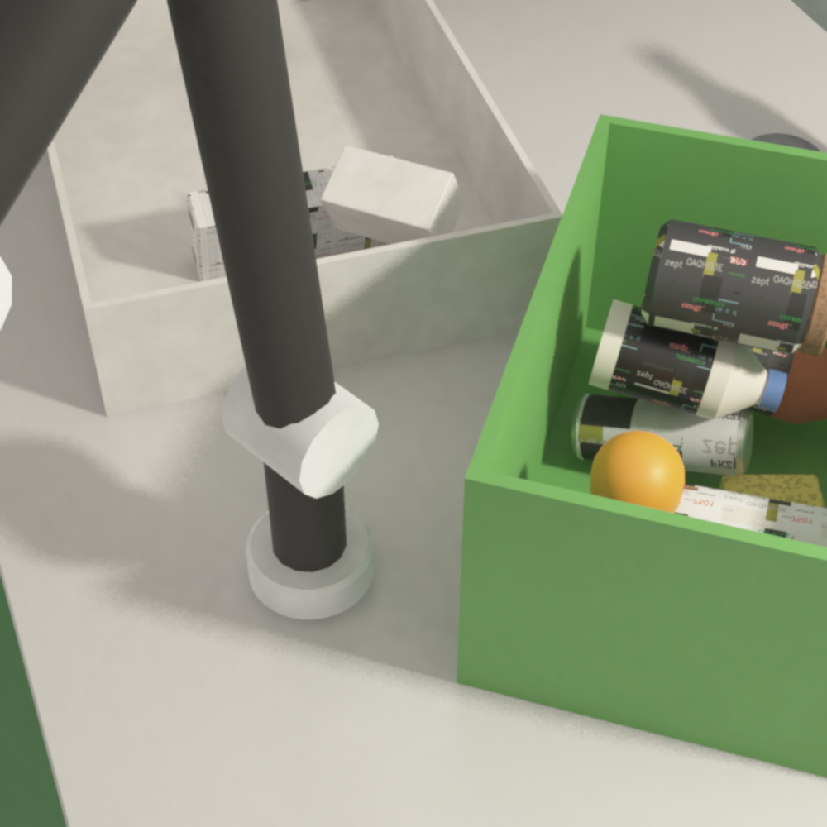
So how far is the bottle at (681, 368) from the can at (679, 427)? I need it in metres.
0.07
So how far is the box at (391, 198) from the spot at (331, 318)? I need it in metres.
0.11
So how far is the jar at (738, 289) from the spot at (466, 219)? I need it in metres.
0.44
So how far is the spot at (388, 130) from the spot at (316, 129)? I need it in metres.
0.07
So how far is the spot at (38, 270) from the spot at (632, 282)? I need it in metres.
0.55
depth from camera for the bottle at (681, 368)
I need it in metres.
1.07
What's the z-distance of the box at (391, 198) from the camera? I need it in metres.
1.22
